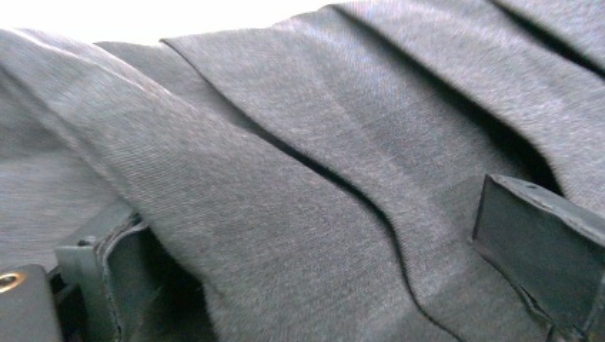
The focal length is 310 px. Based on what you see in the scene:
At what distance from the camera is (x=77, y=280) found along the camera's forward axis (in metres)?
0.06
